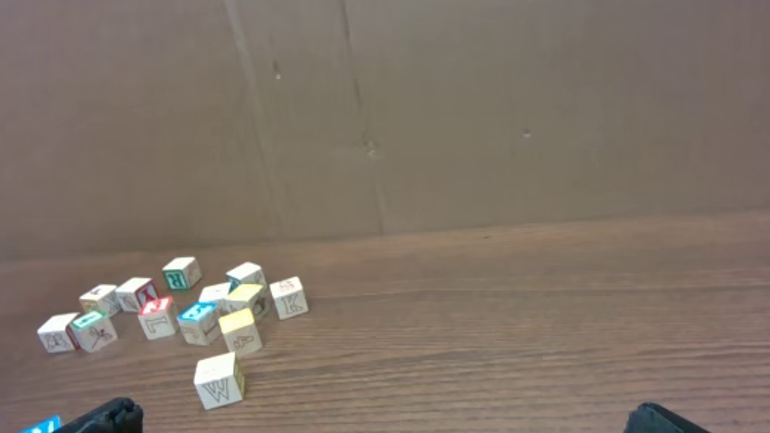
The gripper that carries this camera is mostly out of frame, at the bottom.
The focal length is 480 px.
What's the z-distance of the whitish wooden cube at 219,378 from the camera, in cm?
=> 37.9 cm
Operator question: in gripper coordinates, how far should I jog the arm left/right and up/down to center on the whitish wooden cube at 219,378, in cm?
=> 14.1 cm left, 17.9 cm down
